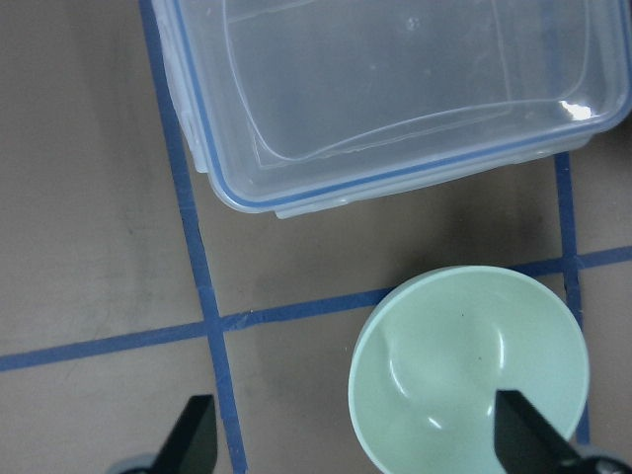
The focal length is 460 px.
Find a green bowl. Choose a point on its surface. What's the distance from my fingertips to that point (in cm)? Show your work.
Where the fingertips would meet: at (351, 402), depth ≈ 16.0 cm
Green bowl: at (461, 333), depth ≈ 25.0 cm
Forward = object depth − fingertip depth = 25.0 − 16.0 = 9.0 cm
Right of the fingertips ≈ 6.6 cm
Down from the fingertips ≈ -0.5 cm
Distance = √(forward² + right² + down²) = √(9.0² + 6.6² + (-0.5)²) = 11.2 cm
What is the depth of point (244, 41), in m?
0.234
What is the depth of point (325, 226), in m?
0.240
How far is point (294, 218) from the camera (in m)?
0.238
